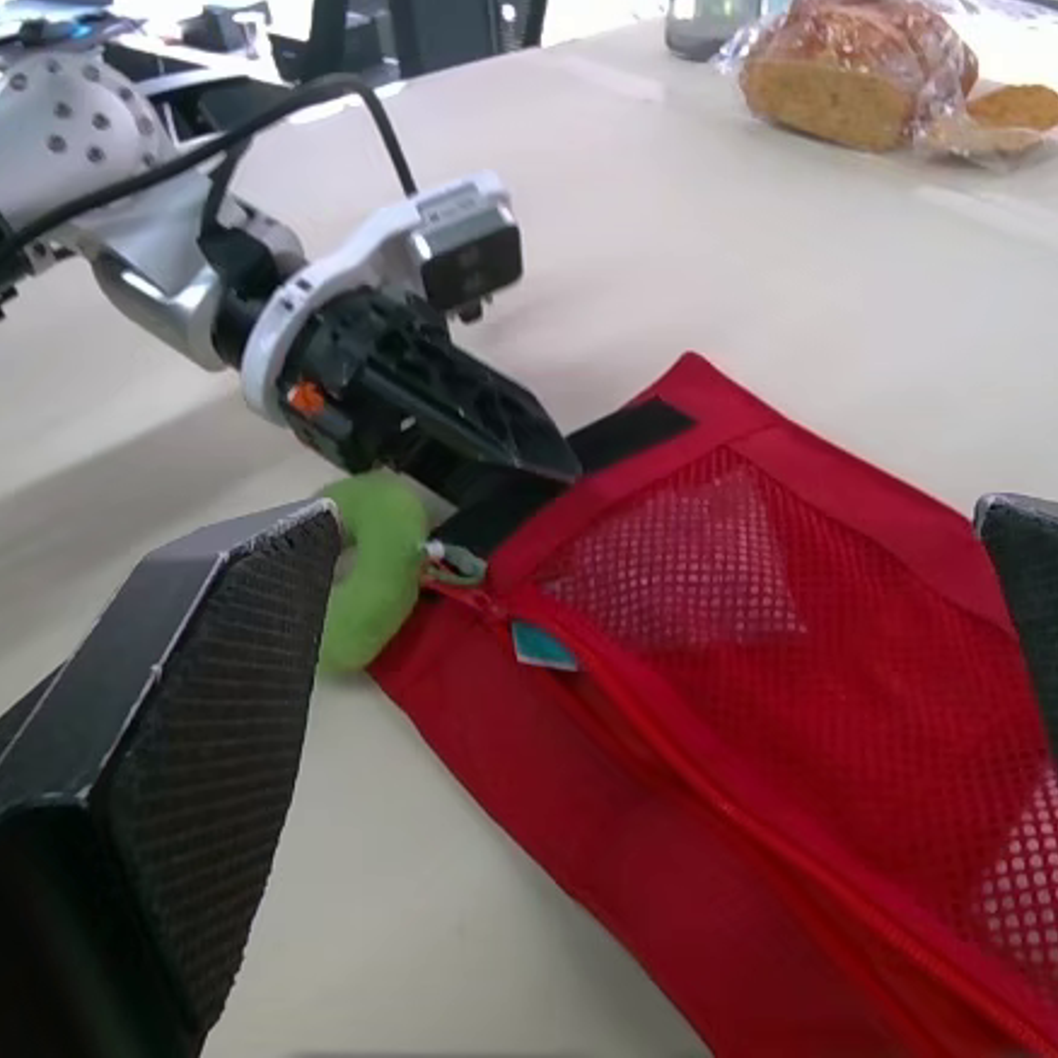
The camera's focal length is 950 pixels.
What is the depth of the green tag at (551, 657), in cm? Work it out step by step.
Real size ~ 2.2 cm
Endpoints: (513, 636), (574, 670)
Size in pixels = sqrt((574 - 513)**2 + (670 - 636)**2) = 70 px
Distance from the camera = focal length * real size / size in pixels = 950 * 2.2 / 70 = 29.9 cm
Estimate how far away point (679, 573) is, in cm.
30.4
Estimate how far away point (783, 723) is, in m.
0.261
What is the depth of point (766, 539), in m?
0.314
